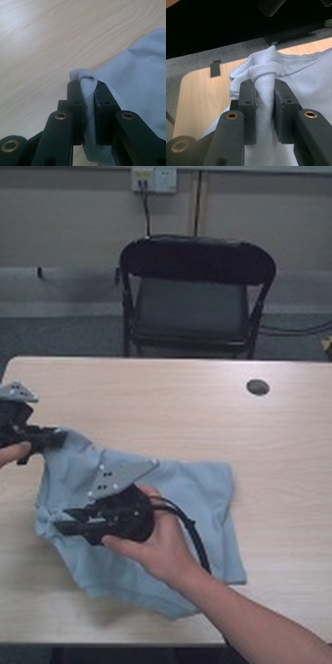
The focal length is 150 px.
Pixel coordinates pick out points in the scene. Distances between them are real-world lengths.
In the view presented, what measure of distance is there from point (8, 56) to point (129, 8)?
0.324 m

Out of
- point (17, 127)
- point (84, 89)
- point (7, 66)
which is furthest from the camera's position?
point (7, 66)

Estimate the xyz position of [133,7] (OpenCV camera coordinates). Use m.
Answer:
(0.130, -0.198, 0.402)

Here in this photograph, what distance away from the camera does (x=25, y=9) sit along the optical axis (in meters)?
0.330

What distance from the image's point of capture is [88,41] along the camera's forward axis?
1.017 ft

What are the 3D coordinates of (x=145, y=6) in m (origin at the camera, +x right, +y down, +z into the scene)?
(0.164, -0.204, 0.412)

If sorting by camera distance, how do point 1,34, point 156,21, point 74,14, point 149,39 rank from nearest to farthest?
point 1,34, point 149,39, point 74,14, point 156,21

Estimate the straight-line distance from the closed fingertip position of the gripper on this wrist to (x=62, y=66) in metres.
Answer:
0.162

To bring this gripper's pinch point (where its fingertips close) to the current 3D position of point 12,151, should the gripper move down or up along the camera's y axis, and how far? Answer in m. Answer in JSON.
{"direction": "down", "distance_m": 0.018}

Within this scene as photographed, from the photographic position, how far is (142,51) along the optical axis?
0.307 m

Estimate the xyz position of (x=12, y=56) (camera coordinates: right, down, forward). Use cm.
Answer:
(-12.7, -4.6, 25.9)

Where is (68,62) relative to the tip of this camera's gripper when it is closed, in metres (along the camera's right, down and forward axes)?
(-0.026, -0.045, 0.160)

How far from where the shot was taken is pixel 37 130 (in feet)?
0.674

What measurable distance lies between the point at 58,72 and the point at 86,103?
0.175 m

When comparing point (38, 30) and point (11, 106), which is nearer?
point (11, 106)

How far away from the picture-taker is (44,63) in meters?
0.264

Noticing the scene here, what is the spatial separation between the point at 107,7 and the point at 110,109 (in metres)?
0.369

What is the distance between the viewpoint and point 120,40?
32.8cm

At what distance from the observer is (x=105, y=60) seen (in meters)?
0.292

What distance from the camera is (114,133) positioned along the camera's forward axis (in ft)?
0.251

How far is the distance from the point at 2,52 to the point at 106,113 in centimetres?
24.9

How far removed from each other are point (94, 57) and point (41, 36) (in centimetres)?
11.4

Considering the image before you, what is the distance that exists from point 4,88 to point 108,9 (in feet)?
1.004

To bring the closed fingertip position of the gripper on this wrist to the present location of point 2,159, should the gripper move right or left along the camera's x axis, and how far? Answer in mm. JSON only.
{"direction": "left", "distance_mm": 28}

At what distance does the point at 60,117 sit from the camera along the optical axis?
0.240 ft

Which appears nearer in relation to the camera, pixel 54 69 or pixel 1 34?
pixel 54 69

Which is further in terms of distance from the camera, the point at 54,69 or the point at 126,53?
the point at 126,53
